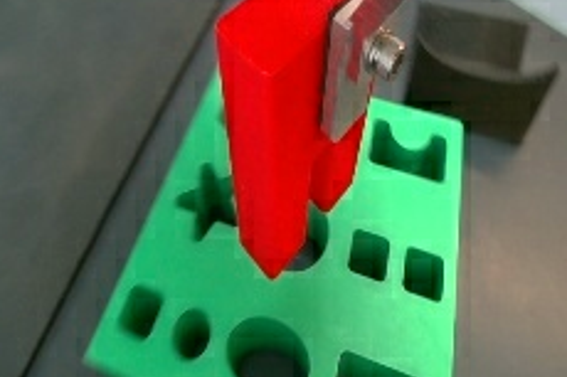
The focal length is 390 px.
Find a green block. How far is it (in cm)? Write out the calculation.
Pixel: (361, 333)
Endpoints: (130, 261), (453, 299)
Size in the image = √((453 − 130)² + (299 − 261)²) = 325 px
Real size ≈ 22.9 cm
Depth = focal length × real size / size in the image = 390 × 22.9 / 325 = 27.5 cm
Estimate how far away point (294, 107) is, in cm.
12.3
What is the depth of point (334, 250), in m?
0.281
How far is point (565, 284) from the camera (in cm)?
31.2
